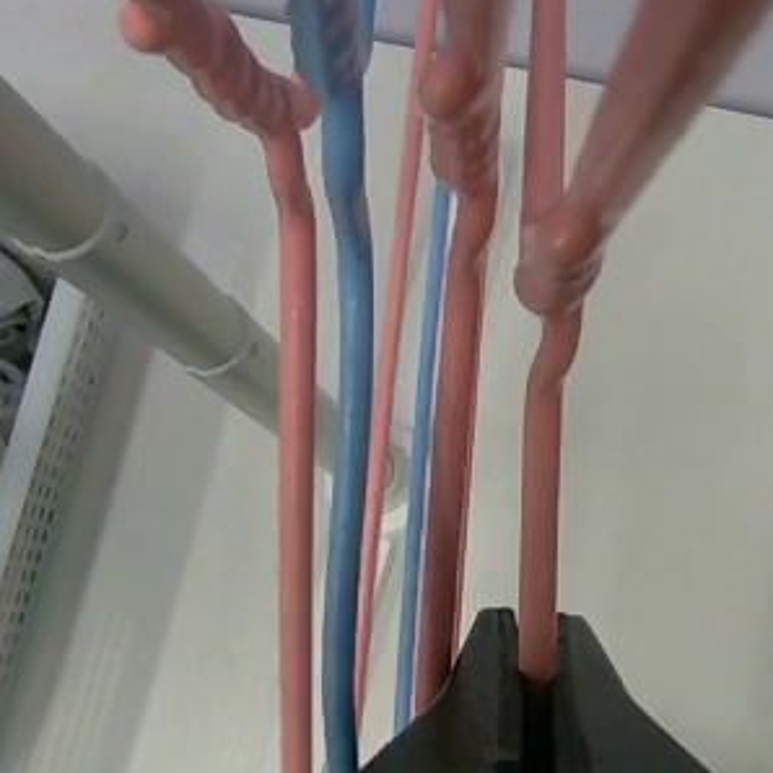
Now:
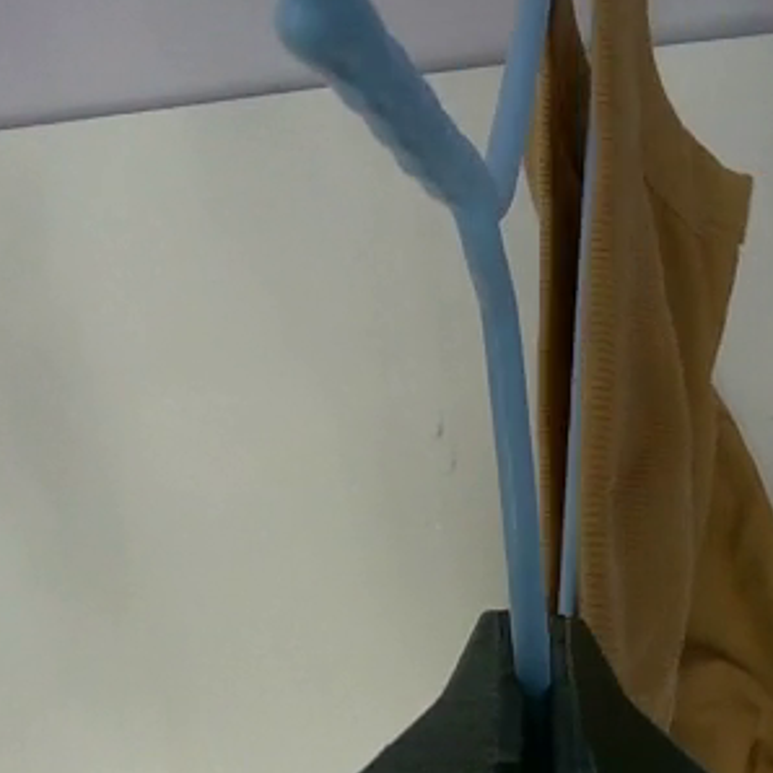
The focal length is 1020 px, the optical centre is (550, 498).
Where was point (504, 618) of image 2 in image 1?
on the gripper
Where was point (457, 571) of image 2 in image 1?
out of view
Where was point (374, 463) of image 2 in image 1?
out of view
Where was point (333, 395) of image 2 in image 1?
out of view
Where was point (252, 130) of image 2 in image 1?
out of view
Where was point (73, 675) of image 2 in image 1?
hidden
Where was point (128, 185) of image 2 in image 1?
out of view
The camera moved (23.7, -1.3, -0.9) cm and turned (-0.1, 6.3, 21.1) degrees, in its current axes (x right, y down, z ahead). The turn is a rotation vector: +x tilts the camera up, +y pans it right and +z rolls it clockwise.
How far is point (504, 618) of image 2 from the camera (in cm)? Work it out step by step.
Match in image 1: it moves with the camera, so can't triangulate
Estimated depth ≈ 13.5 cm
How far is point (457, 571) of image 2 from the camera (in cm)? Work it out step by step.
Match in image 1: out of view, so can't triangulate
Estimated depth ≈ 52.0 cm
